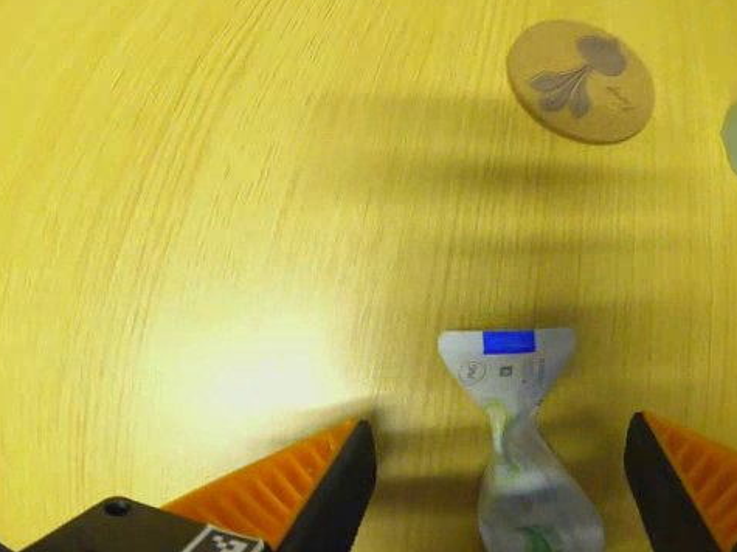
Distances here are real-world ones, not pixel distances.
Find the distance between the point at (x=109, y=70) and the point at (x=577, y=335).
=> 27.7 centimetres.
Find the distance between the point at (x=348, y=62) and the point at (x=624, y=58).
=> 15.1 centimetres.
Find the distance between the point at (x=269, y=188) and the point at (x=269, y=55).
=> 8.0 centimetres.
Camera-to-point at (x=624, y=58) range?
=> 22.1 centimetres.
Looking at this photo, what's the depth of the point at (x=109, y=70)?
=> 22.0 centimetres.
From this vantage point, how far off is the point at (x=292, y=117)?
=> 21.4 centimetres.
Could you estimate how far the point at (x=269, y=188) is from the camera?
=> 20.8 centimetres.
